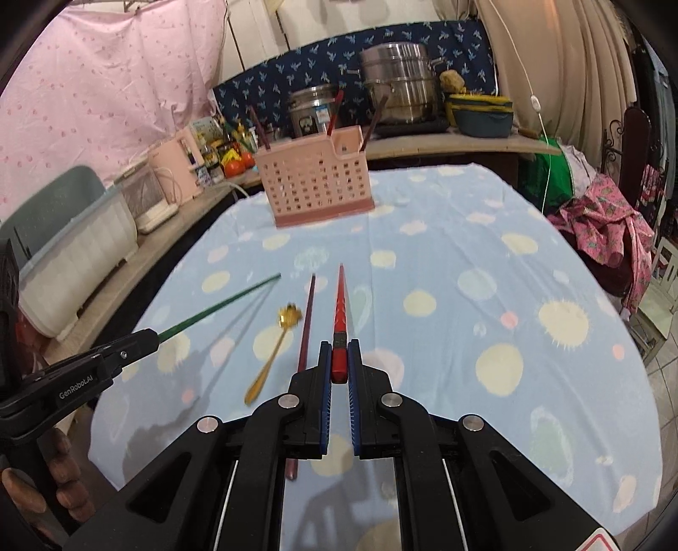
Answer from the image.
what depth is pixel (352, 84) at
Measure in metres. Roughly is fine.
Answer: 0.99 metres
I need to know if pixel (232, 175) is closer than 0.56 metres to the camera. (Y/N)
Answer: N
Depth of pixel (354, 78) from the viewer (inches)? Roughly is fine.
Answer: 38 inches
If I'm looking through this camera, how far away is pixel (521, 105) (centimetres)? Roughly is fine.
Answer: 76 centimetres
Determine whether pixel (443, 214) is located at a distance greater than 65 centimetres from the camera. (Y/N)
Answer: N
